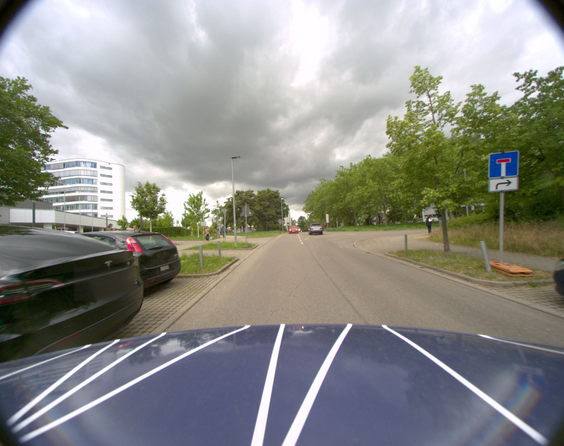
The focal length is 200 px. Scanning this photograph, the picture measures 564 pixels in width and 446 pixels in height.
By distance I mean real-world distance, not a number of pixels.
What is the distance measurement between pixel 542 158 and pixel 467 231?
179 inches

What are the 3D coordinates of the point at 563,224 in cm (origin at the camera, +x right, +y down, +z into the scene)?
(1005, -3, 709)

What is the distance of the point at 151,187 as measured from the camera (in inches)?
647

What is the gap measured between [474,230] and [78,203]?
109 metres

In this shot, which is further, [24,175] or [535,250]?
[24,175]

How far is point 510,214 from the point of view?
9380mm

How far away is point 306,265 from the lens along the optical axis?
8.52m

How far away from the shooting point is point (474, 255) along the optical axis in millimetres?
8046

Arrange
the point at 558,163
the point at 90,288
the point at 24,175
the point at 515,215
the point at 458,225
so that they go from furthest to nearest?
the point at 24,175 → the point at 458,225 → the point at 515,215 → the point at 558,163 → the point at 90,288

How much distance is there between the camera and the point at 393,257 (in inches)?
348

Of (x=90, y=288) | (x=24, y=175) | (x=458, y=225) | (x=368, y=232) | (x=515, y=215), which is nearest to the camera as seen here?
(x=90, y=288)

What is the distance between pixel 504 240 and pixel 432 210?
4.86m

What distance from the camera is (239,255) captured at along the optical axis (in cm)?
1087

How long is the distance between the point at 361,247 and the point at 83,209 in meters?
103

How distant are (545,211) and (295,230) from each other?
1162 inches

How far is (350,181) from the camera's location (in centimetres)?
4646

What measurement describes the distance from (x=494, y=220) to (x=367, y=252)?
6.00m

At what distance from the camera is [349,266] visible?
315 inches

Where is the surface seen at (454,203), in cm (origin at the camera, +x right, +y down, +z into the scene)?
(537, -68, 621)

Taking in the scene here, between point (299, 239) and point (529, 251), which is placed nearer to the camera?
point (529, 251)

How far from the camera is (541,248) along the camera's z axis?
22.0 ft

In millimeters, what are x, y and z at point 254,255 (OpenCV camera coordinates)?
(-1573, 1670, 10968)
